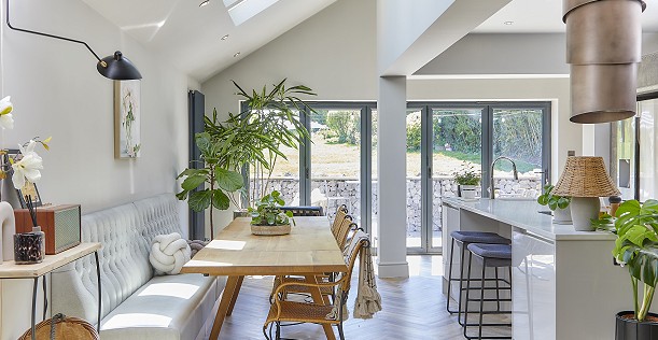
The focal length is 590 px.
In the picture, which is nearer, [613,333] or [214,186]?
[613,333]

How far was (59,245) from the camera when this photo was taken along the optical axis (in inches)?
95.0

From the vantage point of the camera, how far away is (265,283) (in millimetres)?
6293

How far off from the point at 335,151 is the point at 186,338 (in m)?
4.81

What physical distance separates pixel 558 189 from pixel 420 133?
4814mm

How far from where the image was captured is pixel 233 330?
4.51m

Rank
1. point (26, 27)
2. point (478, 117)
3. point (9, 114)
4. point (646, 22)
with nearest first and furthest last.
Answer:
point (9, 114)
point (26, 27)
point (646, 22)
point (478, 117)

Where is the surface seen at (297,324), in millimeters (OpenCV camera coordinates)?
(-249, 1231, 4715)

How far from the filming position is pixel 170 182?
592cm

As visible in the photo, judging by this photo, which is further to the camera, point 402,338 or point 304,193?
point 304,193

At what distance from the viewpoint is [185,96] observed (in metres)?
6.59

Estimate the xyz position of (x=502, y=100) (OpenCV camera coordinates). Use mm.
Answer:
(2313, -927, 7898)

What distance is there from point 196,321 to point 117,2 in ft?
6.88

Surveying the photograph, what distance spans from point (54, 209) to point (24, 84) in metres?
0.77

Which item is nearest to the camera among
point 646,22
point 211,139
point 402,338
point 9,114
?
point 9,114

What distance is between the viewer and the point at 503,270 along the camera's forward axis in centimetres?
486

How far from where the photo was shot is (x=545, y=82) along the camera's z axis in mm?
7750

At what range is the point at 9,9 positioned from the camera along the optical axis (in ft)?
8.80

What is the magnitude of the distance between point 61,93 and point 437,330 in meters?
3.11

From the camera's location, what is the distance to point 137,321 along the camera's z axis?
10.2 ft

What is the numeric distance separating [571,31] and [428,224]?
5.62 meters

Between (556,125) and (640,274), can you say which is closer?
(640,274)

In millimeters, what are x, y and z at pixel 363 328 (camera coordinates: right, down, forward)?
(268, 1233, 4598)
